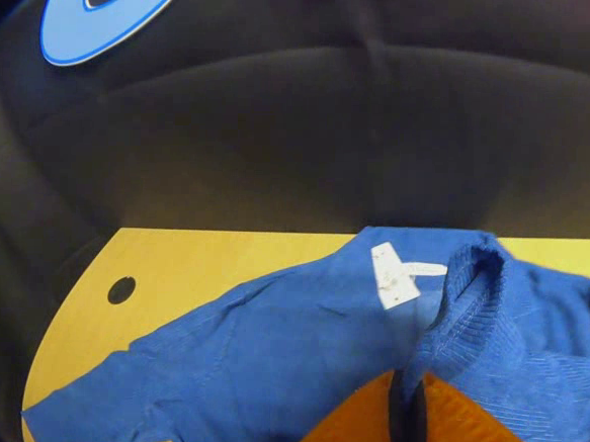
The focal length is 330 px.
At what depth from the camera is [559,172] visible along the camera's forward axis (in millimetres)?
242

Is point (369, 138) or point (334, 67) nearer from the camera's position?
point (334, 67)

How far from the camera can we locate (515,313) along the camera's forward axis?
0.754ft

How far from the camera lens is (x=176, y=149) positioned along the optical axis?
1.226 ft

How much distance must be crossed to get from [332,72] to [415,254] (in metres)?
0.23

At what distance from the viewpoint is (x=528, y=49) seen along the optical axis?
0.17 metres

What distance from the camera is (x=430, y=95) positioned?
24.2 centimetres

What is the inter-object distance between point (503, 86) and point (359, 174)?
174mm

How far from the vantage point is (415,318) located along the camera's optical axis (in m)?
0.26

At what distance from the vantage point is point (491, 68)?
0.663ft

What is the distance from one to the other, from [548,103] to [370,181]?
0.20 meters

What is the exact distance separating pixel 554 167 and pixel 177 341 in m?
0.44

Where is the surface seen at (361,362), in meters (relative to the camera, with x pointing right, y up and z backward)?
(0.048, -0.132, -0.240)

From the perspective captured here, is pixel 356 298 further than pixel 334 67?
Yes

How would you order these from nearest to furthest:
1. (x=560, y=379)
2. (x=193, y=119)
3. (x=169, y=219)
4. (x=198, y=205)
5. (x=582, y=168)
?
(x=560, y=379), (x=582, y=168), (x=193, y=119), (x=198, y=205), (x=169, y=219)

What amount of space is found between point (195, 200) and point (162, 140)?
10.9 centimetres

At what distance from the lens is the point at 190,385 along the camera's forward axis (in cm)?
26.0

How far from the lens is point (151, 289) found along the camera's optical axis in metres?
0.40

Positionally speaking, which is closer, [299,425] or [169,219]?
[299,425]

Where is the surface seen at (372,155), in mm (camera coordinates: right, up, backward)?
(74, 74, -308)

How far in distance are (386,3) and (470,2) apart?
0.214 ft

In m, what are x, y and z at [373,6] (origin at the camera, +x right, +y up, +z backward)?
(0.043, 0.195, -0.200)

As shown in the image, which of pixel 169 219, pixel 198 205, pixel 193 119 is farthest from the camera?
pixel 169 219
